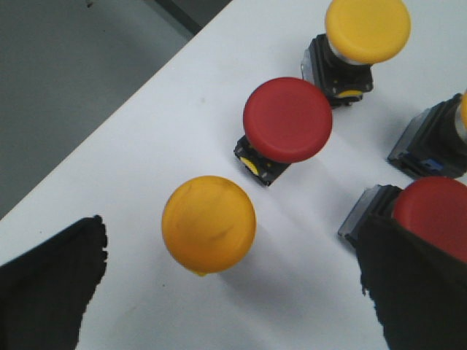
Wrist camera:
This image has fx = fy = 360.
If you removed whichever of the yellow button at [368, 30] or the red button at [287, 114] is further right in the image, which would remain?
The red button
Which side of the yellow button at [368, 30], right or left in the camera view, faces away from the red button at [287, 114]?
Right
